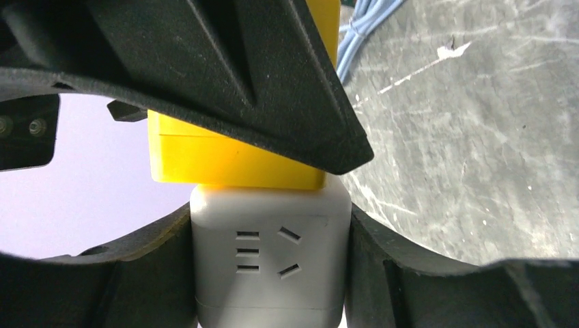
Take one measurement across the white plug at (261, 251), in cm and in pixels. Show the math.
True span ≈ 5.3 cm
Opposite edges: (194, 251), (346, 251)
Apparent span = 346 - 194 = 152 px
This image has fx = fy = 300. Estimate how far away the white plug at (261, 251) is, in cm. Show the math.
Depth = focal length · true span / apparent span = 300 · 5.3 / 152 = 10.5 cm
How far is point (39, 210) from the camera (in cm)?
57.5
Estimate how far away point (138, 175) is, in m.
0.665
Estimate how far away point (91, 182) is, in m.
0.622
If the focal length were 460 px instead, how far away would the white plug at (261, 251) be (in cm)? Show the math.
Depth = focal length · true span / apparent span = 460 · 5.3 / 152 = 16.0 cm
